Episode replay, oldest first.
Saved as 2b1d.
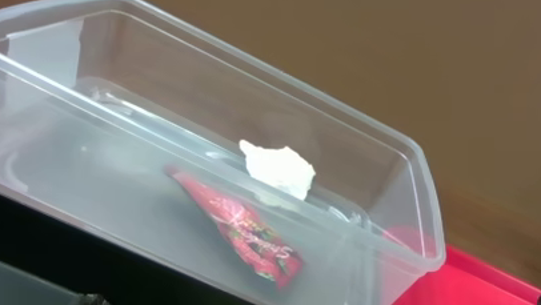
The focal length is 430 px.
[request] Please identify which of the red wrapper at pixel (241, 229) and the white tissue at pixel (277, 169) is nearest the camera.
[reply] Going with the red wrapper.
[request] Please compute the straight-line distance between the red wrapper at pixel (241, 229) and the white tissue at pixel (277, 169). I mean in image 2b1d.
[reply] roughly 10.9 cm
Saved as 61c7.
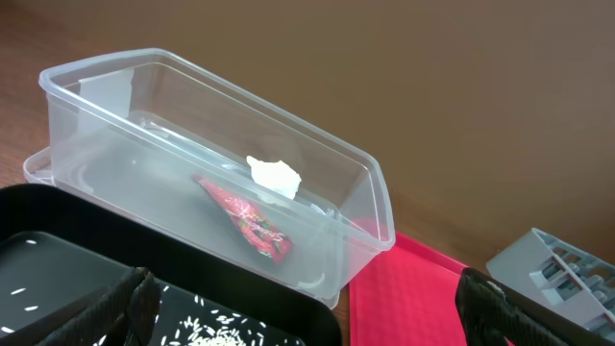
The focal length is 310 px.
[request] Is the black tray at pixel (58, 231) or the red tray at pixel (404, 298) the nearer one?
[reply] The black tray is nearer the lens.
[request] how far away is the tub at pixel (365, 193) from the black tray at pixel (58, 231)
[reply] It comes to 30.0 cm.
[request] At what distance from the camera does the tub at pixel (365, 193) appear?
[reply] Depth: 38.0 cm.
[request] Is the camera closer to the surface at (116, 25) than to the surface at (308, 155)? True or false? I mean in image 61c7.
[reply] False.
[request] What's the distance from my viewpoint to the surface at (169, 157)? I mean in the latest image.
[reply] 24.3 cm, roughly.
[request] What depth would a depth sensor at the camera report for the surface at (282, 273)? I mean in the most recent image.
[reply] Roughly 29.3 cm from the viewpoint.
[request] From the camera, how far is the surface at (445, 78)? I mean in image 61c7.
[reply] Estimated at 55.4 cm.
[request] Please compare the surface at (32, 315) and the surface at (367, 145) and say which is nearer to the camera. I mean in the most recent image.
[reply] Looks like the surface at (32, 315).
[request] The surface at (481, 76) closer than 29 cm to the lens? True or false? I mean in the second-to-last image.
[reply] False.
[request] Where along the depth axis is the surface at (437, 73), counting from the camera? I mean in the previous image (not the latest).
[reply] That's 56.5 cm.
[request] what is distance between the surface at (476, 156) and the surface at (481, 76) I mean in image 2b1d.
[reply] My estimate is 12.1 cm.
